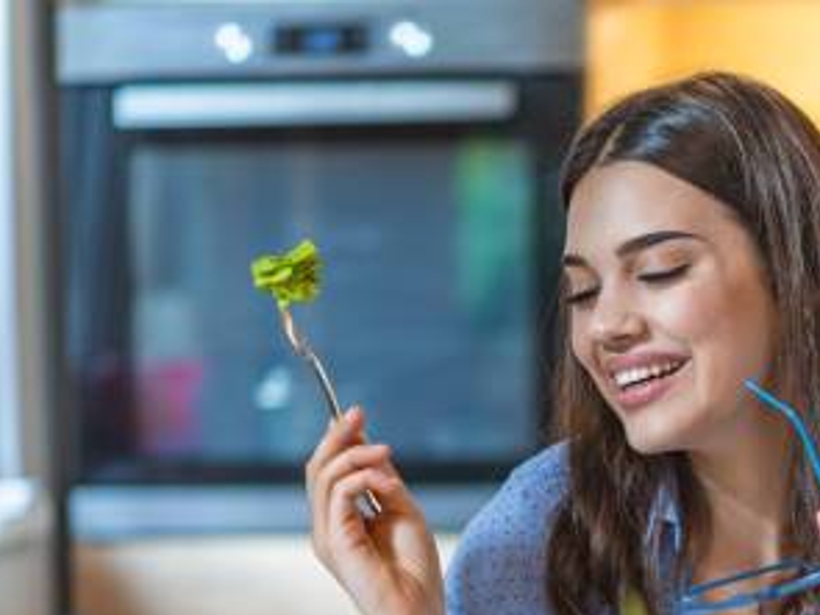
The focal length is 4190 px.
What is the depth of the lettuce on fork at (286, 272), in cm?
254.6
